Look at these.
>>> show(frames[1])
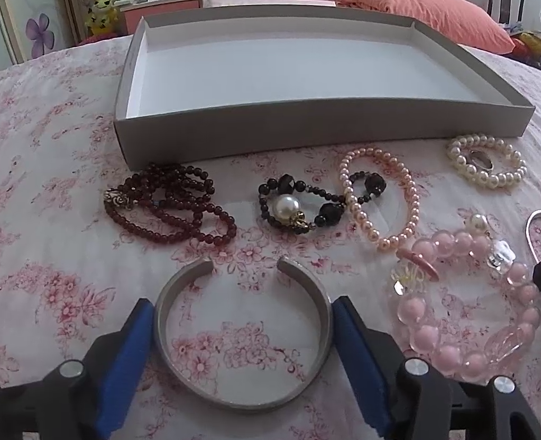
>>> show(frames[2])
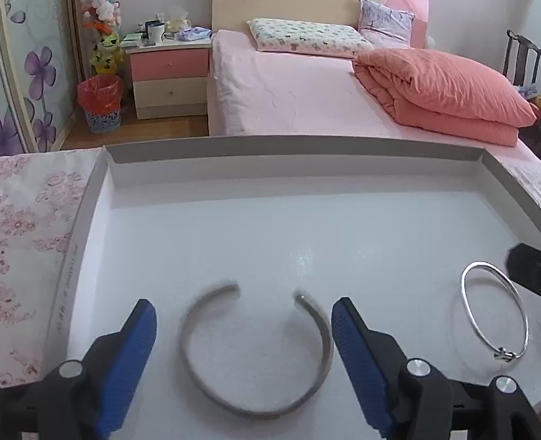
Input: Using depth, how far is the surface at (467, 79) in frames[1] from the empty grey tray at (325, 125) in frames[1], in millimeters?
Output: 224 mm
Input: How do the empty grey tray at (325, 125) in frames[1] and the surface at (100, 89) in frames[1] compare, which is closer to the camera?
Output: the empty grey tray at (325, 125) in frames[1]
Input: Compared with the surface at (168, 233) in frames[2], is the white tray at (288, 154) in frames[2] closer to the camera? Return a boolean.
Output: false
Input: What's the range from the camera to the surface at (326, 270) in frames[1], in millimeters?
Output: 137 mm
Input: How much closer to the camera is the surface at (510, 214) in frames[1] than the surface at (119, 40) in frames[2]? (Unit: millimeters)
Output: 1362 mm
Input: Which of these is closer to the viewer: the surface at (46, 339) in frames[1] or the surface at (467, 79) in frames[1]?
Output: the surface at (46, 339) in frames[1]
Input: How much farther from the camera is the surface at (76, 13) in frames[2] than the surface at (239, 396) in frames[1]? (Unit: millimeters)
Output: 1285 mm
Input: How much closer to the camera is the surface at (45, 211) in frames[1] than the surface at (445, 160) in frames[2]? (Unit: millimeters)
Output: 105 mm
